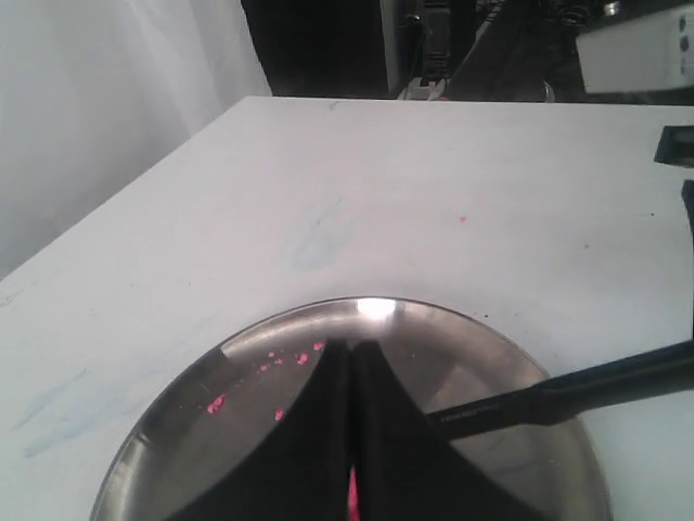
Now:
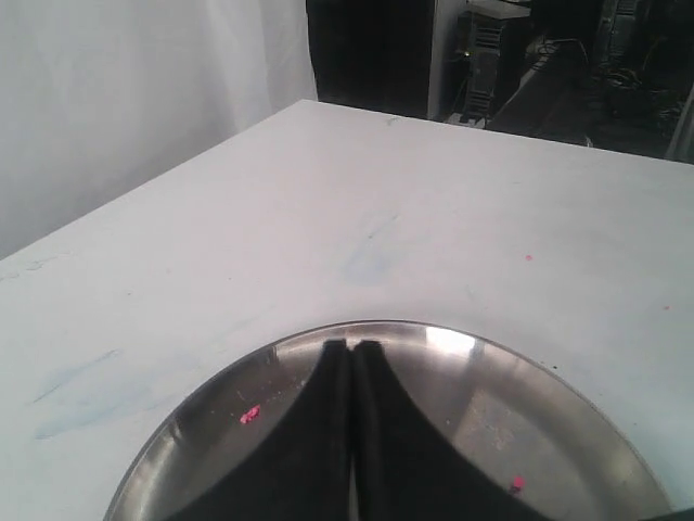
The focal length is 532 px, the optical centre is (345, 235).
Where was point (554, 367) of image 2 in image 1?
[485, 316]
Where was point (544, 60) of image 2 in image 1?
[497, 10]
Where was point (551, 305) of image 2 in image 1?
[483, 261]
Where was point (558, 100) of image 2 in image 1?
[515, 48]
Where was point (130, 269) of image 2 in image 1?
[95, 289]
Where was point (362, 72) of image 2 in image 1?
[316, 51]
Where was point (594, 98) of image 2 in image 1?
[550, 40]
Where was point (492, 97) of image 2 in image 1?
[449, 55]
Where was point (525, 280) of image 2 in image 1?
[459, 241]
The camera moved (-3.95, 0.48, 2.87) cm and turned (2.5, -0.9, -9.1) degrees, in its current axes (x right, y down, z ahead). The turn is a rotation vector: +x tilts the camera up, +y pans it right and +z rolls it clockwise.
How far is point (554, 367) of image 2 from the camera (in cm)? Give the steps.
Same point in image 1: (485, 316)
Lens distortion: small
Without the rotation = (485, 316) rotated by (-2.5, 0.9, 9.1) degrees = (479, 362)
Parallax in x = 479 - 554 = -75 px
Pixels from centre = 479 - 345 = 134 px
Depth = (focal length · move right - pixels from centre · move ahead) / parallax = (532 · (-3.95) - 134 · 2.87) / (-75) = (-2101.4 - 384.58) / (-75) = -2485.98 / (-75) = 33.1 cm
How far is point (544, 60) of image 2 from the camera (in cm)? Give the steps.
Same point in image 1: (497, 10)
Lens distortion: small
Without the rotation = (497, 10) rotated by (-2.5, 0.9, 9.1) degrees = (535, 63)
Parallax in x = 535 - 544 = -9 px, too small to triangulate
Depth ≈ 311.9 cm
